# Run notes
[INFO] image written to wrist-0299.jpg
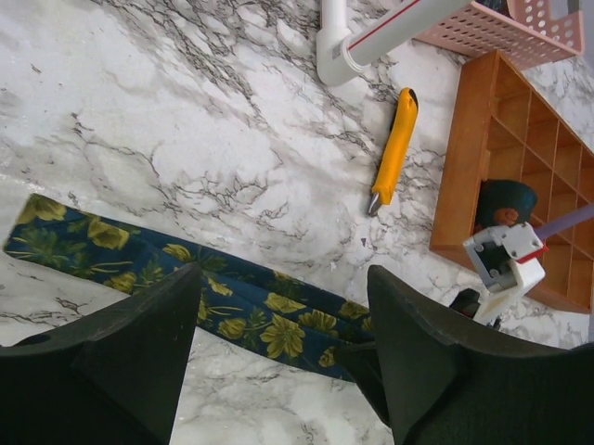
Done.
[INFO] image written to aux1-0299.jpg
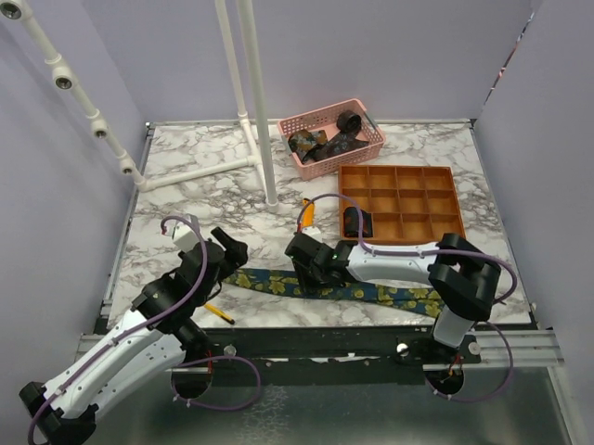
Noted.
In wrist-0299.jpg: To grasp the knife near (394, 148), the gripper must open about 2.4 cm.
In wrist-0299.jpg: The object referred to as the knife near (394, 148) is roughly 13.7 cm long.
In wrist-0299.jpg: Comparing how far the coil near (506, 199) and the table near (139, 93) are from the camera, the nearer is the table.
